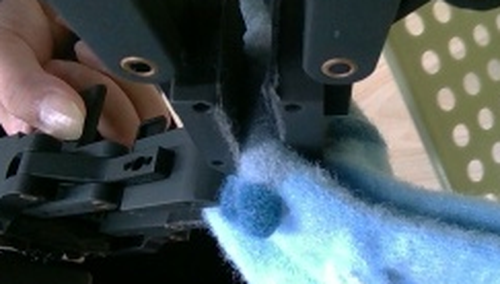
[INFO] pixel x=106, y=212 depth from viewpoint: 186 millimetres
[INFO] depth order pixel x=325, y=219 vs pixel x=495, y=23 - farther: pixel x=495, y=23
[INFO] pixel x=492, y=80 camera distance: 172 millimetres
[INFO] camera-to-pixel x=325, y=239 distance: 87 millimetres
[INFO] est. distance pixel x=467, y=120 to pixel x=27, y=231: 173 millimetres
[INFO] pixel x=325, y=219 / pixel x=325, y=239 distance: 4 millimetres
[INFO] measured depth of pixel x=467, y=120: 165 millimetres
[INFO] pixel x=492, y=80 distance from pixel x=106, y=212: 165 millimetres
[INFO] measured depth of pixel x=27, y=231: 177 millimetres
